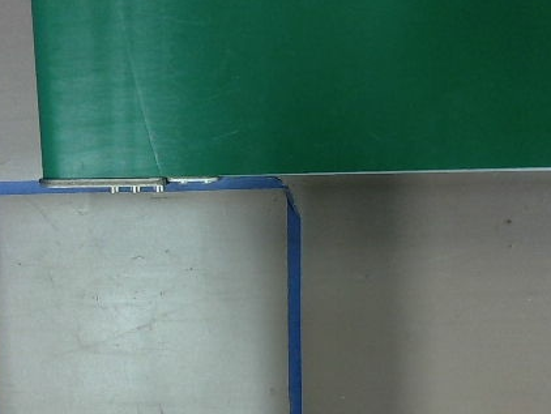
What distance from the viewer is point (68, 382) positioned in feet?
1.514

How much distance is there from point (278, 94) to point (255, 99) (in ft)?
0.049

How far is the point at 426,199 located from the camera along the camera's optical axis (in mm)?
459

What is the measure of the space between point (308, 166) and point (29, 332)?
25.4 centimetres

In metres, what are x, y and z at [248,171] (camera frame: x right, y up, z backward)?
(-0.017, 0.022, -0.380)

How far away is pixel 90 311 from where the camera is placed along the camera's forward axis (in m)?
0.456

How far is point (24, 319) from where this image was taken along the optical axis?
1.490ft

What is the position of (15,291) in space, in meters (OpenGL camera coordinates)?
(-0.199, -0.065, -0.452)

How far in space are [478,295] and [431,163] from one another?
5.51 inches

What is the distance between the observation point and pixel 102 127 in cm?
37.3

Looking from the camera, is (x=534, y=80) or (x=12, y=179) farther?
(x=12, y=179)

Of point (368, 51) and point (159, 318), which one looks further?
point (159, 318)

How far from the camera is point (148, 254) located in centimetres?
45.3

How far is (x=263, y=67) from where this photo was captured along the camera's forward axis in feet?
1.230

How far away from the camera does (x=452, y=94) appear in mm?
383

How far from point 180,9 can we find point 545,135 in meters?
0.238

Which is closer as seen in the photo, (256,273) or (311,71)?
(311,71)

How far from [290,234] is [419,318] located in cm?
11.9

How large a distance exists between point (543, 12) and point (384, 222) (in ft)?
0.565

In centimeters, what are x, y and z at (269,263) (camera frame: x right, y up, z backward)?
(-0.5, -4.3, -45.9)

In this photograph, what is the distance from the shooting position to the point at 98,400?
1.524ft
